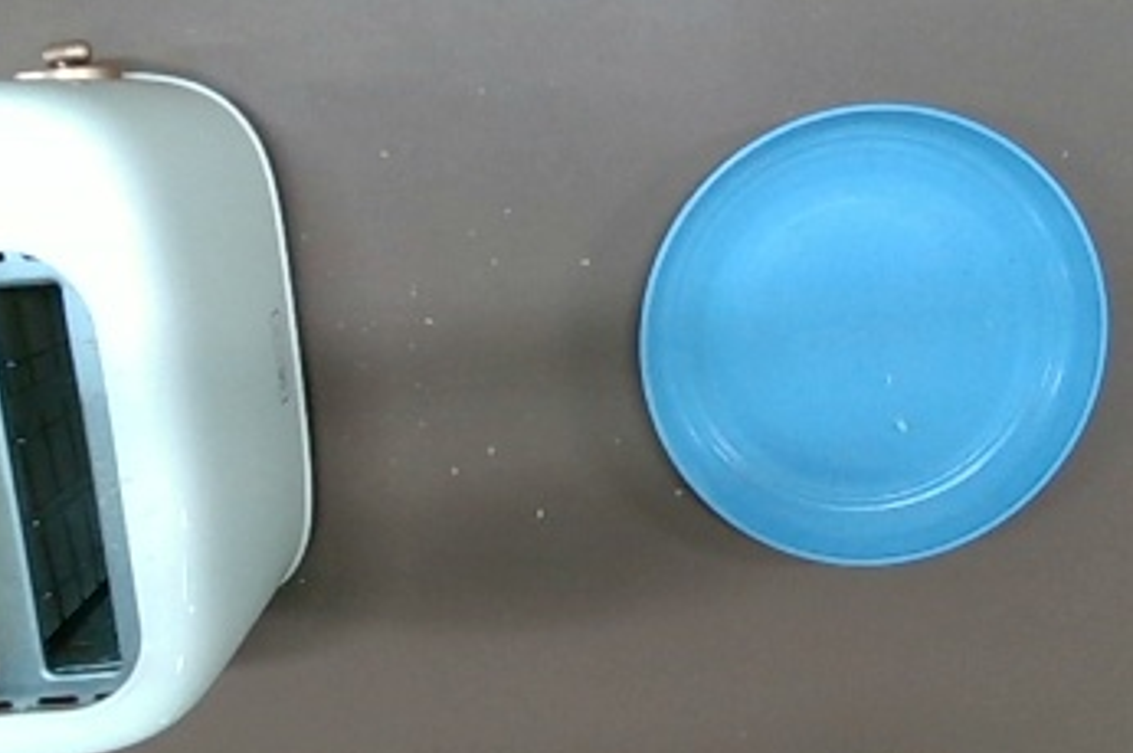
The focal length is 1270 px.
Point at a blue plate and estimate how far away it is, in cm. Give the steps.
Location: (875, 289)
Edge pixels: (643, 335), (1105, 335)
Apparent span = 1105 - 643 = 462 px
True span ≈ 19.7 cm
Distance from the camera = focal length * true span / apparent span = 1270 * 19.7 / 462 = 54.2 cm
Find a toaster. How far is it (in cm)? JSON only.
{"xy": [70, 220], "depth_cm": 38.6}
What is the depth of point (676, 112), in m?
0.542
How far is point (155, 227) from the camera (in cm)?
40.0
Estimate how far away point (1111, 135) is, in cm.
54.6
